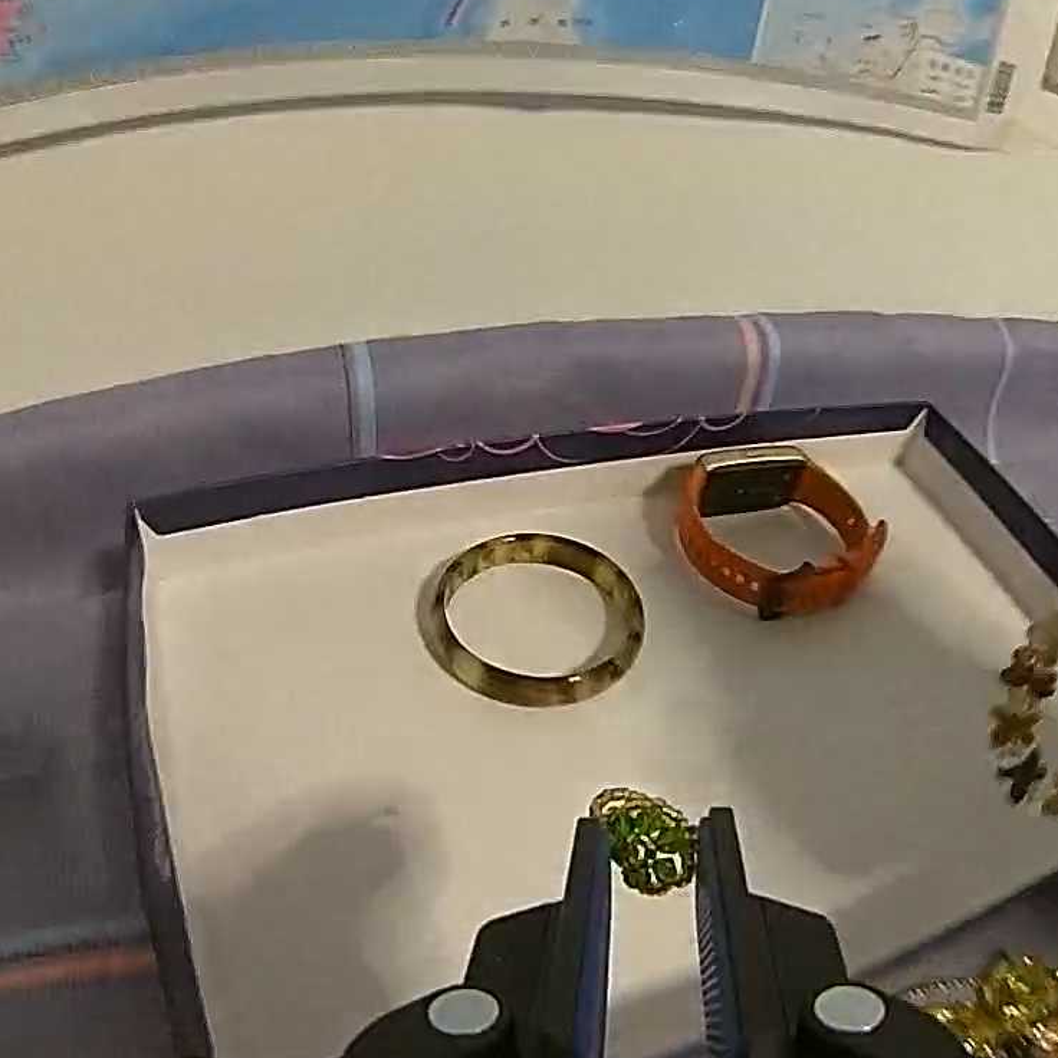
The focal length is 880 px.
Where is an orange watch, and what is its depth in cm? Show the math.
Location: (742, 479)
Edges: (689, 469), (854, 590)
Size in pixels = √((854 − 689)² + (590 − 469)²) = 205 px
Actual size ≈ 6.8 cm
Depth = focal length × actual size ÷ size in pixels = 880 × 6.8 ÷ 205 = 29.2 cm
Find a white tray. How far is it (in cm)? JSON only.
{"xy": [351, 810], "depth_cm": 20.7}
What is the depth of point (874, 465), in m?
0.350
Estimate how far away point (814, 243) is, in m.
0.366
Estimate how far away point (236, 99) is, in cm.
22.3
